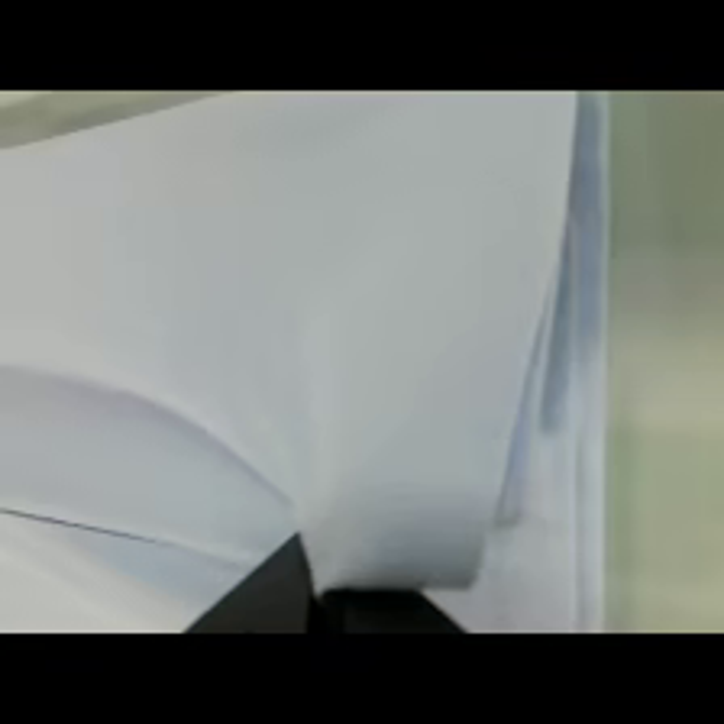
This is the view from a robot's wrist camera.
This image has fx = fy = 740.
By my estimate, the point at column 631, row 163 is 6.1 inches from the camera.
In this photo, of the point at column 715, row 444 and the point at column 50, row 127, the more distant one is the point at column 50, row 127.
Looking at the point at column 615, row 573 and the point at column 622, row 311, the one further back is the point at column 615, row 573.
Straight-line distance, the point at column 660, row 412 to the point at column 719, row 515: 1.1 inches.
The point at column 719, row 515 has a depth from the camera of 6.8 inches.
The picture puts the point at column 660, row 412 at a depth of 6.7 inches.
